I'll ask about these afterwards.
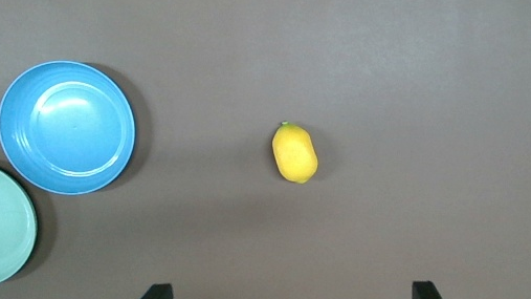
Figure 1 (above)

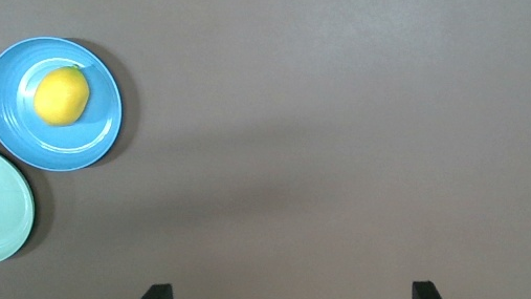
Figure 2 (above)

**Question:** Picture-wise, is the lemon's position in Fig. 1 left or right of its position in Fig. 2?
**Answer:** right

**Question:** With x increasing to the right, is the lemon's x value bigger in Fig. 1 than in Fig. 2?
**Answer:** yes

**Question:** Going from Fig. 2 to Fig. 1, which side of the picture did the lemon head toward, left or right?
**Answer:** right

